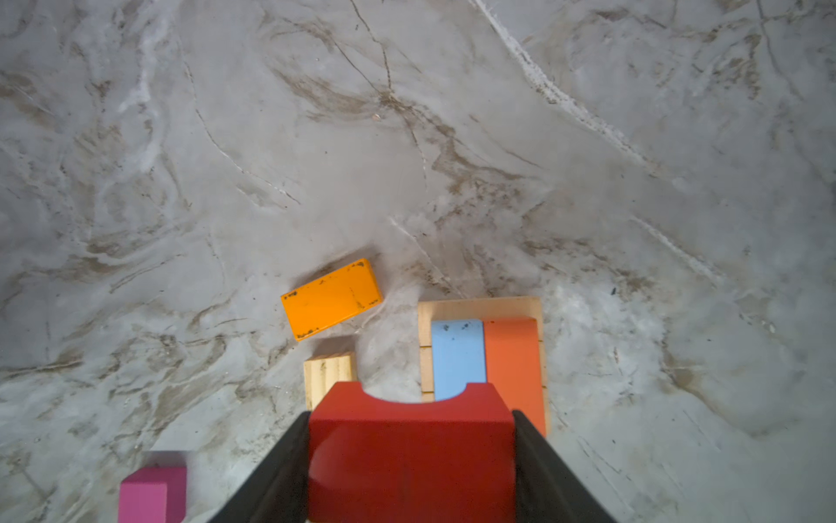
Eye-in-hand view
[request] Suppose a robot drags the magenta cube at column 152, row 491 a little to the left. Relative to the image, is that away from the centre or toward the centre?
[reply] Away from the centre
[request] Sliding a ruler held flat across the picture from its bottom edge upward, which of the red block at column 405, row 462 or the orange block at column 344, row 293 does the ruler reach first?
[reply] The red block
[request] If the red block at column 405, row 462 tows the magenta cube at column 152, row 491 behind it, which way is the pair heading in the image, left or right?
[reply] Right
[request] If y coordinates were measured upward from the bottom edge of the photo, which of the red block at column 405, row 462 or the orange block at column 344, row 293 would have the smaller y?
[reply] The red block
